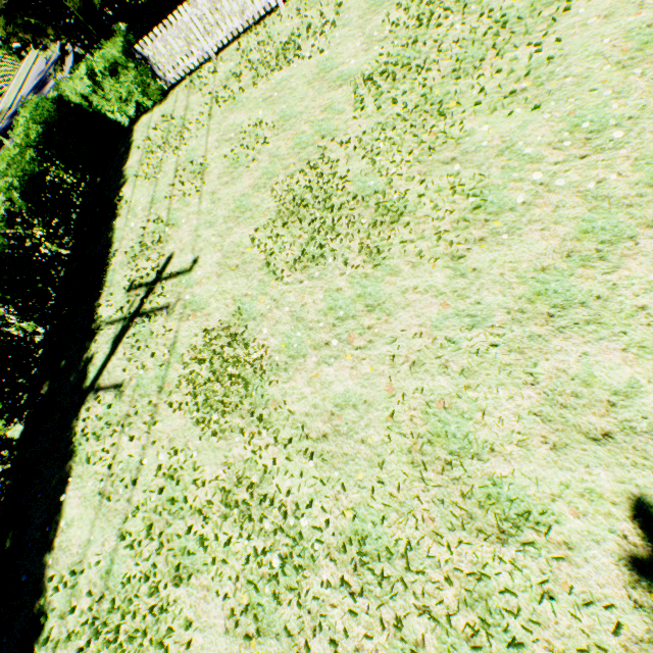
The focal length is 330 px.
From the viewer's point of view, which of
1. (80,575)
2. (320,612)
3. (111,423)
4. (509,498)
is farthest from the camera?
(111,423)

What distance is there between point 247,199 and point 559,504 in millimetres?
6810

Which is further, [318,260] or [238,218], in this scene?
[238,218]

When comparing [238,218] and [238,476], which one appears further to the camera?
[238,218]

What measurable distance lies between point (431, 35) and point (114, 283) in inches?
333

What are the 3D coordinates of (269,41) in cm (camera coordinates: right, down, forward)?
(-157, -792, 906)

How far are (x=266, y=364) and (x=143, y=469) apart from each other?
106 inches

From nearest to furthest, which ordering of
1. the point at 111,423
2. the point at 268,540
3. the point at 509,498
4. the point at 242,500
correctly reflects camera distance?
the point at 509,498
the point at 268,540
the point at 242,500
the point at 111,423

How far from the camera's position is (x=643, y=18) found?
171 inches

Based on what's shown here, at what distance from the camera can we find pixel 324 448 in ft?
13.4

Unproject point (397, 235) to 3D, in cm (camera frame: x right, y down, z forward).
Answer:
(104, -134, 479)

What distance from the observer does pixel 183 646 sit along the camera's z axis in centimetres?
393

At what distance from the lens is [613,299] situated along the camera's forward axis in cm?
333

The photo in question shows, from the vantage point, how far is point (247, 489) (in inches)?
169

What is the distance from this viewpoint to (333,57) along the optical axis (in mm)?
7336

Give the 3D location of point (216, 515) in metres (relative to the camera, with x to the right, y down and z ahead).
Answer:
(-1.45, 2.51, 4.32)

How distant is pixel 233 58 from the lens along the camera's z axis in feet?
31.9

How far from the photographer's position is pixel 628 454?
2861mm

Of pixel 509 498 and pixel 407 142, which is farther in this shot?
pixel 407 142

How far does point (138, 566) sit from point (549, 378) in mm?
5847

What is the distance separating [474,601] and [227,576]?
2.84m

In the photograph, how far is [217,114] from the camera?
8.78m

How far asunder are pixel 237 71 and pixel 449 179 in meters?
8.03
